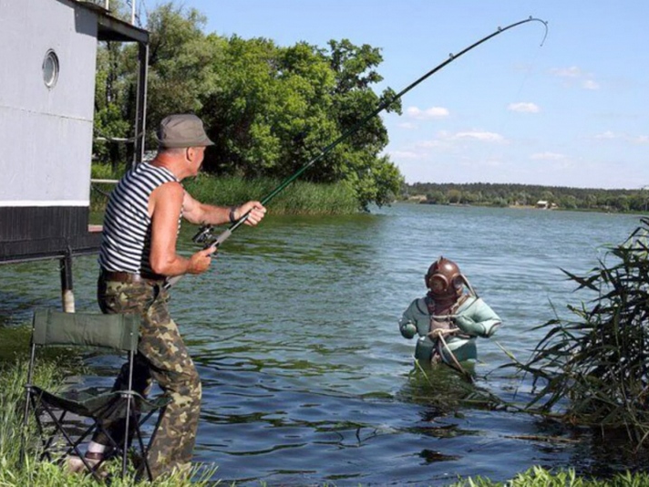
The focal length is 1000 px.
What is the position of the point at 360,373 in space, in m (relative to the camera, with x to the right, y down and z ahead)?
(0.47, 1.71, 13.24)

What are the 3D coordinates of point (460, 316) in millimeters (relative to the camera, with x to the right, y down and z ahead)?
(1522, 820, 11219)

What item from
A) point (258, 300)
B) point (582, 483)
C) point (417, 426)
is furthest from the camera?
point (258, 300)

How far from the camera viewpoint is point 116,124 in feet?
194

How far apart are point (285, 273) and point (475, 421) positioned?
1701cm

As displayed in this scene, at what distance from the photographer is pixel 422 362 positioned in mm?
11858

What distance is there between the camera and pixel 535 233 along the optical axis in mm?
73085

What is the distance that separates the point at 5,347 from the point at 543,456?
7.23m

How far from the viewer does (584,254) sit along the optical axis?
154 ft

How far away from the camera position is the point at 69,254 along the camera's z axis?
14.9 metres

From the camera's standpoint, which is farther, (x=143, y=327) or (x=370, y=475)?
(x=370, y=475)

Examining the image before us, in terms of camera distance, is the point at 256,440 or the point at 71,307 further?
the point at 71,307

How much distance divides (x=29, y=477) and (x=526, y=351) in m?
11.0

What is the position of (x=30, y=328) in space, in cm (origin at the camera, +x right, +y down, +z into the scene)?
(-422, 122, 1439)

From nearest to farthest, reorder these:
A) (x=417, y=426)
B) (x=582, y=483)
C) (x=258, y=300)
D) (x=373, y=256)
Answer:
(x=582, y=483) → (x=417, y=426) → (x=258, y=300) → (x=373, y=256)

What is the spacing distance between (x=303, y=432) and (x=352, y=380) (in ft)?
10.6

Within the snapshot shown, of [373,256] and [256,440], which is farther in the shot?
[373,256]

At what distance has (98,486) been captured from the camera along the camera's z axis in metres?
5.73

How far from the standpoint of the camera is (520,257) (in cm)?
4117

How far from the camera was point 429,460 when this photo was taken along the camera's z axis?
8.65 m

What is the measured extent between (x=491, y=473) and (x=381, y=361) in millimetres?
6035

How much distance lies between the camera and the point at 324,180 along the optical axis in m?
75.4

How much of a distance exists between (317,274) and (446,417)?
17.2 metres
